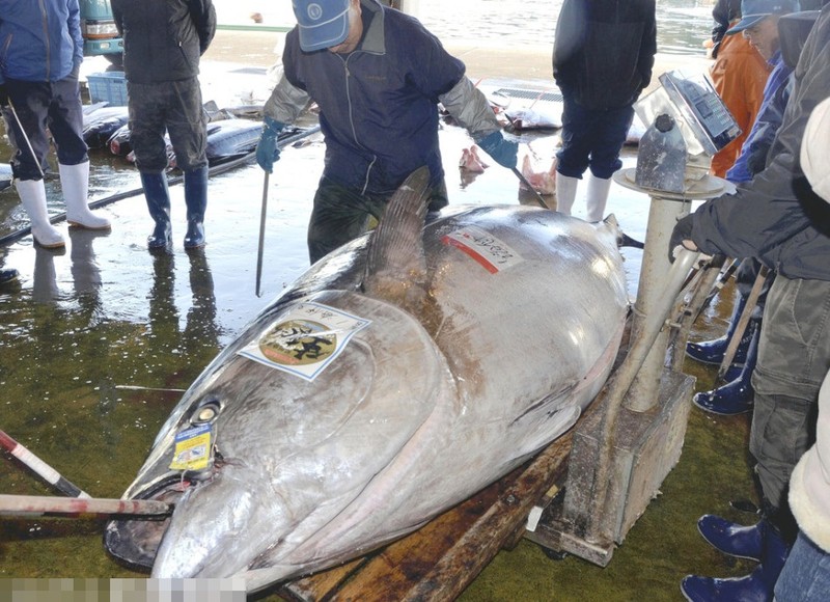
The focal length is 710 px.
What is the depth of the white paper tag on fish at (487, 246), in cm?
247.1
